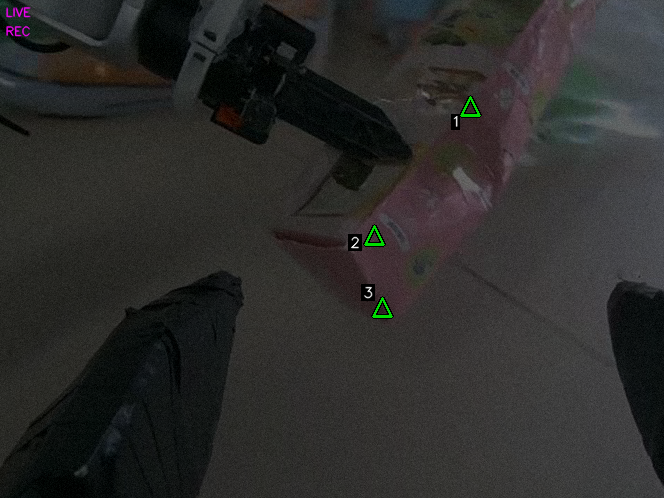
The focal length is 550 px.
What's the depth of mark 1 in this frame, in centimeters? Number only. 26.6
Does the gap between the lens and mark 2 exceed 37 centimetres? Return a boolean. false
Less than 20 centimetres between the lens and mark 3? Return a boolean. false
